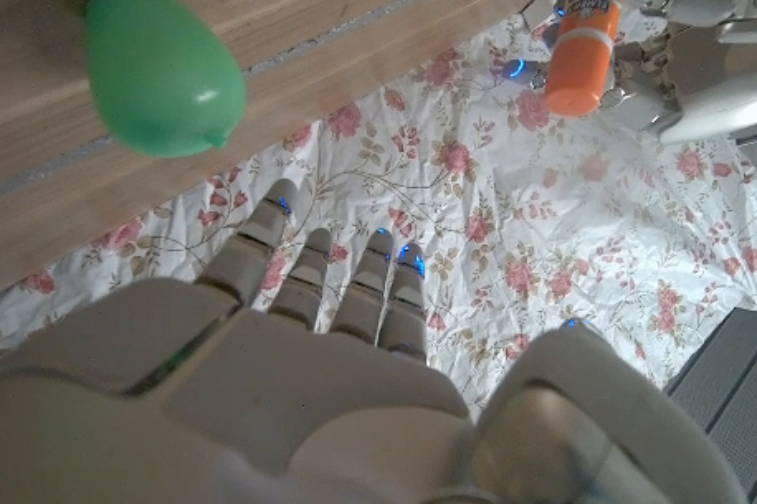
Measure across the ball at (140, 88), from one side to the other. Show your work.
Physical span ≈ 6.5 cm
Edges: (105, 124), (204, 25)
Span in pixels = √((204 - 105)² + (124 - 25)²) = 140 px
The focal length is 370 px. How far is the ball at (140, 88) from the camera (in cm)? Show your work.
Depth = focal length × physical span / span in pixels = 370 × 6.5 / 140 = 17.2 cm
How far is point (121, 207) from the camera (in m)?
0.446
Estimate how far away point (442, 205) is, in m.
0.669
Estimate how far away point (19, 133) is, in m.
0.229
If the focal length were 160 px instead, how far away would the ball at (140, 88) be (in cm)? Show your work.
Depth = focal length × physical span / span in pixels = 160 × 6.5 / 140 = 7.4 cm
